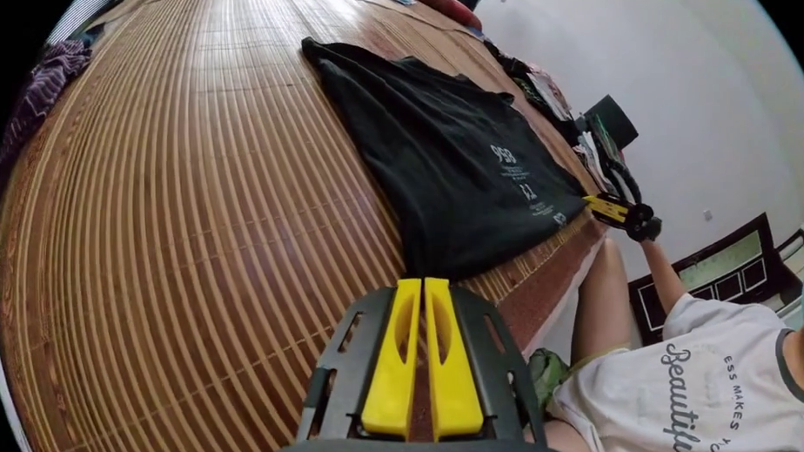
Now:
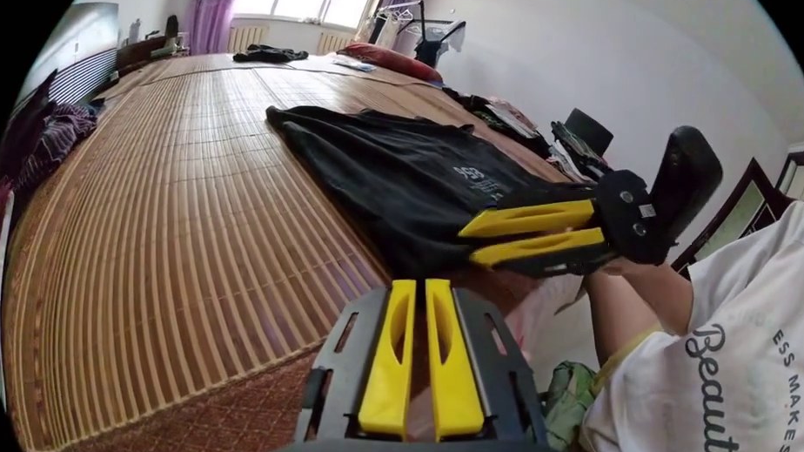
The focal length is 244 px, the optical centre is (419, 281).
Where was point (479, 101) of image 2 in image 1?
[521, 67]
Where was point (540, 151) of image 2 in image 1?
[570, 137]
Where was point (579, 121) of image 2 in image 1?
[609, 110]
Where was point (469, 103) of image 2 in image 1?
[510, 66]
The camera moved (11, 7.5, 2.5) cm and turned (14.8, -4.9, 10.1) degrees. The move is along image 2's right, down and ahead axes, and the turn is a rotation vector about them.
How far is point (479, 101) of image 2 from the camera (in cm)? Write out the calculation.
Match in image 1: (521, 67)
Lens distortion: too large to triangulate
Depth: about 141.3 cm
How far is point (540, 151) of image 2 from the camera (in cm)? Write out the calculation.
Match in image 1: (570, 137)
Lens distortion: too large to triangulate
Depth: about 134.8 cm
